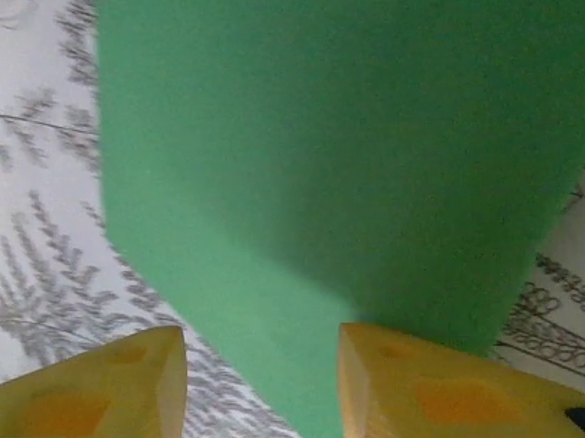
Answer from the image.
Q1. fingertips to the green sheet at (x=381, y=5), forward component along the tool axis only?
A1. 0.01m.

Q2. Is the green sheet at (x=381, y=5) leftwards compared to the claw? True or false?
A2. False.

